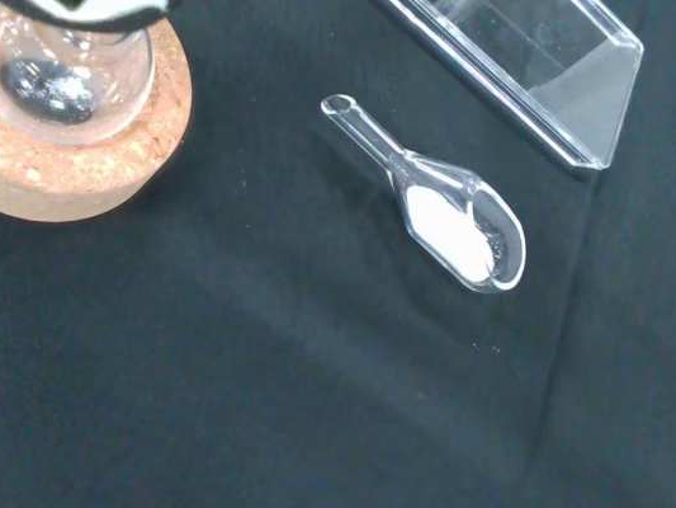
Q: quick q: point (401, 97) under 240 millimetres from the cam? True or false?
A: False.
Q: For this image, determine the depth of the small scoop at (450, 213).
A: 316 millimetres.
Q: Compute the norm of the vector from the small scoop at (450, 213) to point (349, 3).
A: 101 millimetres.
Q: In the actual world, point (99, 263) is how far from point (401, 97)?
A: 153 millimetres.
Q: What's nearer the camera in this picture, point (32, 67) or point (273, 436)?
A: Point (32, 67).
